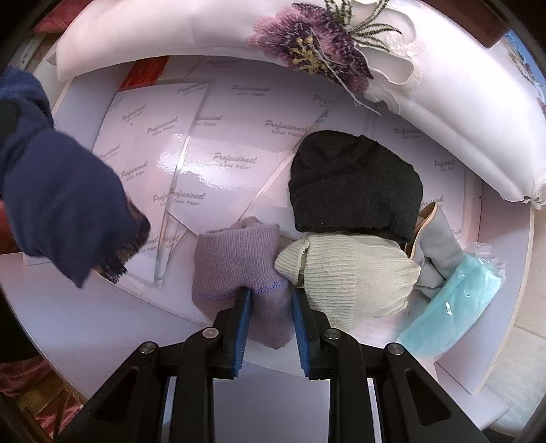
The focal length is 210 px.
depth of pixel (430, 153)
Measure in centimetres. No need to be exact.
about 17 cm
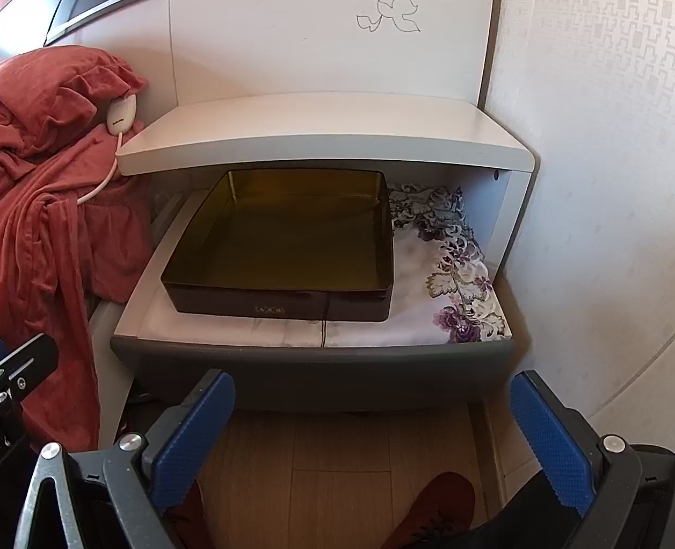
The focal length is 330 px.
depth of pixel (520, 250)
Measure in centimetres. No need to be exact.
about 41 cm
